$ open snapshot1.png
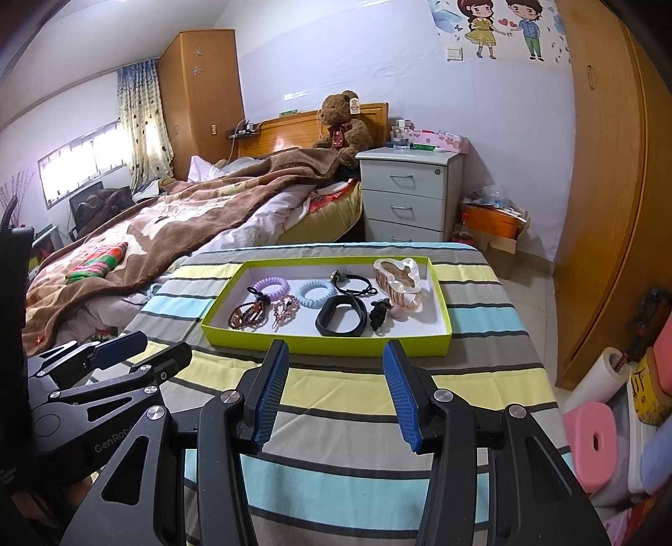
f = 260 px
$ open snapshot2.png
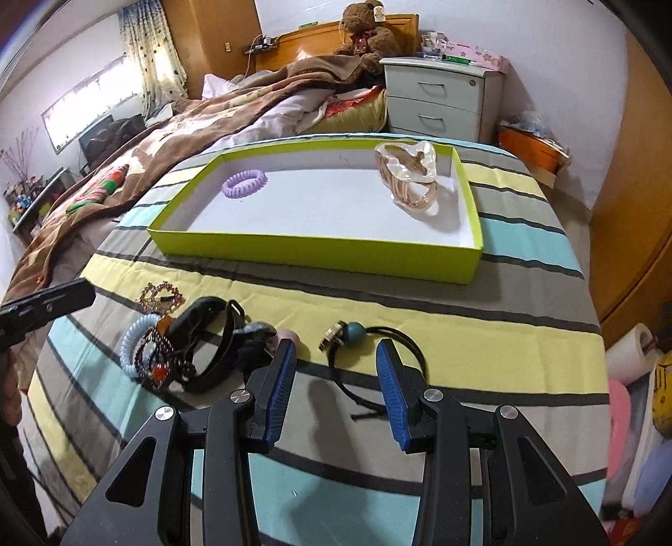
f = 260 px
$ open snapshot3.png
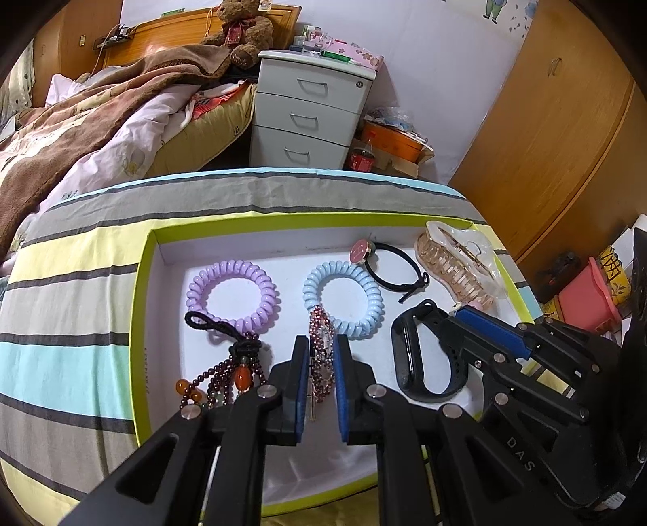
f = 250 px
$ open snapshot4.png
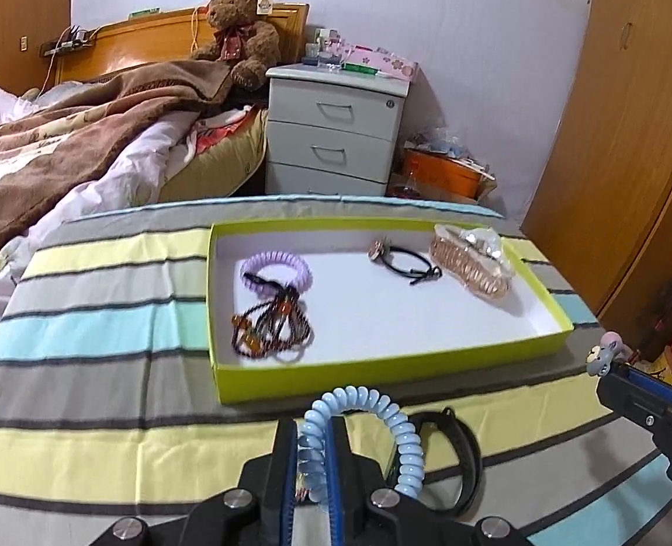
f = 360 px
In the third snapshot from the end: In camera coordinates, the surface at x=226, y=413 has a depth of 6.7 centimetres.
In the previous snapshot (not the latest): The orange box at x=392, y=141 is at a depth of 95.9 centimetres.
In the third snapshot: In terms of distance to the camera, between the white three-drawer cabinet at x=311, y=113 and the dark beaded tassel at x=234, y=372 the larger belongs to the white three-drawer cabinet.
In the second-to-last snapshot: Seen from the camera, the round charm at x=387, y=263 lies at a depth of 19.1 centimetres.
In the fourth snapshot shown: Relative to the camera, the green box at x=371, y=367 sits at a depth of 19.7 centimetres.
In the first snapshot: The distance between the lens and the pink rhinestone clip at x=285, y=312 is 32.3 centimetres.
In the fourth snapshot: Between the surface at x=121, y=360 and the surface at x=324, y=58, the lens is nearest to the surface at x=121, y=360.
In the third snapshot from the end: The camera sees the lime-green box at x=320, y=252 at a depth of 16.2 centimetres.
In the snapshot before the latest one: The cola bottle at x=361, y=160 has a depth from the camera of 93.3 centimetres.
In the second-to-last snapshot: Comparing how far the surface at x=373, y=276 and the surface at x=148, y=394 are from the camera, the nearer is the surface at x=148, y=394.
